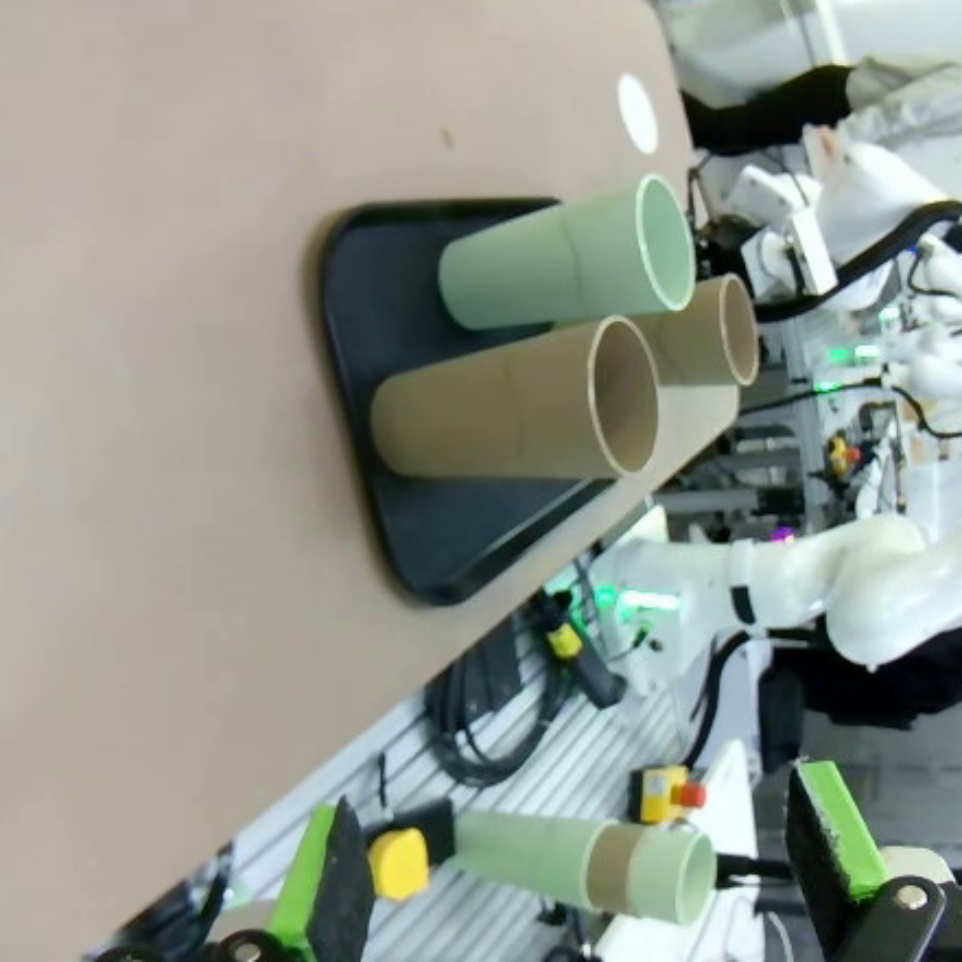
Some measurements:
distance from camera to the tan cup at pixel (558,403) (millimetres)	393
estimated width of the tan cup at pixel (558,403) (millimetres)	70
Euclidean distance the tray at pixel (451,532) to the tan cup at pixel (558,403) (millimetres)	175
